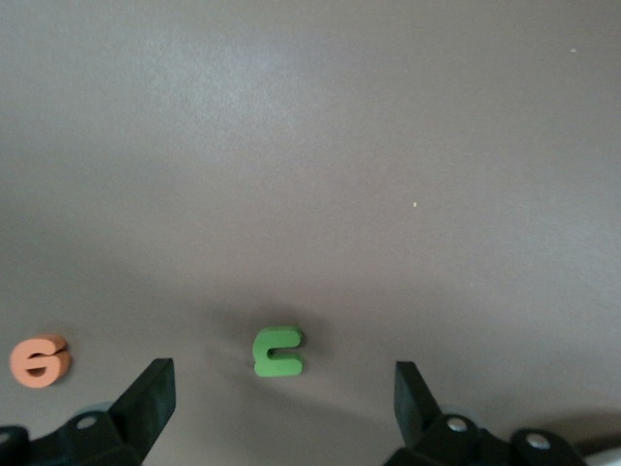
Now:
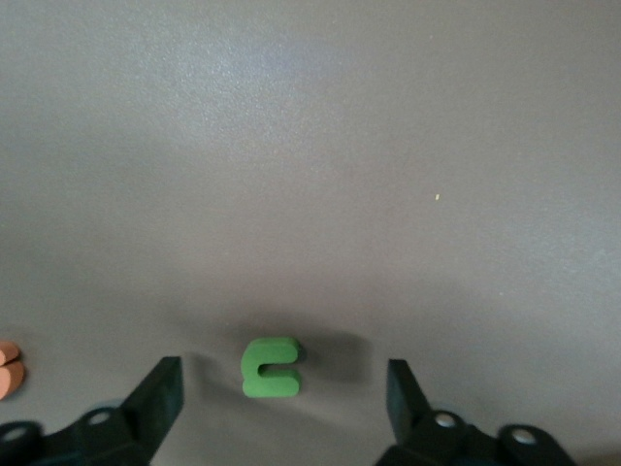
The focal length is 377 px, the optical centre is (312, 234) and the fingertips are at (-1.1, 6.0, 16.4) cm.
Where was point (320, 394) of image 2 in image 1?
[320, 373]
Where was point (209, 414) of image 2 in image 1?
[226, 391]
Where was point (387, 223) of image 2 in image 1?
[373, 228]
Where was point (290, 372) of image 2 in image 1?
[294, 355]
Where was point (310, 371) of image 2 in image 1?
[310, 354]
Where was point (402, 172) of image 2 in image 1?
[385, 184]
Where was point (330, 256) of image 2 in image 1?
[326, 257]
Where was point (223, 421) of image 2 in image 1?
[240, 396]
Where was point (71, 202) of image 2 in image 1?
[105, 216]
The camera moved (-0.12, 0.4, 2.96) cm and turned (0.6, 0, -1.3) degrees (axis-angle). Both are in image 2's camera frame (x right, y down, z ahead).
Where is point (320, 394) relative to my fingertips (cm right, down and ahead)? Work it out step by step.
In image 1: (320, 373)
Lens distortion: small
Without the rotation = (320, 373) rotated by (-0.6, 0, 1.3) degrees = (317, 378)
Shift in y = 378 − 394 = -16 px
Pixels from centre = 378 − 234 = 144 px
Depth = (focal length × move down − pixels from centre × move ahead) / shift = (377 × 0.4 − 144 × 2.96) / (-16) = (150.8 − 426.24) / (-16) = -275.44 / (-16) = 17.2 cm
Right of the camera = (x − centre x) × depth / focal length = (320 − 312) × 17.2 / 377 = 0.4 cm
Down from the camera = (y − centre y) × depth / focal length = (394 − 234) × 17.2 / 377 = 7.3 cm
From the fingertips = (right, down, depth) − fingertips = (0.4, 7.3, 17.2) − (-1.1, 6.0, 16.4) = (1.5, 1.3, 0.8) cm
If I closed now, would that point be between the fingertips? maybe
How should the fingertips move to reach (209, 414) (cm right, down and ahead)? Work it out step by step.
In image 1: (226, 391)
Lens distortion: small
Without the rotation = (226, 391) rotated by (-0.6, 0, 1.3) degrees = (222, 394)
Shift in y = 394 − 414 = -20 px
Pixels from centre = 394 − 234 = 160 px
Depth = (focal length × move down − pixels from centre × move ahead) / shift = (377 × 0.4 − 160 × 2.96) / (-20) = (150.8 − 473.6) / (-20) = -322.8 / (-20) = 16.1 cm
Right of the camera = (x − centre x) × depth / focal length = (209 − 312) × 16.1 / 377 = -4.4 cm
Down from the camera = (y − centre y) × depth / focal length = (414 − 234) × 16.1 / 377 = 7.7 cm
From the fingertips = (right, down, depth) − fingertips = (-4.4, 7.7, 16.1) − (-1.1, 6.0, 16.4) = (-3.3, 1.7, -0.3) cm
If I closed now, would that point be between the fingertips? maybe
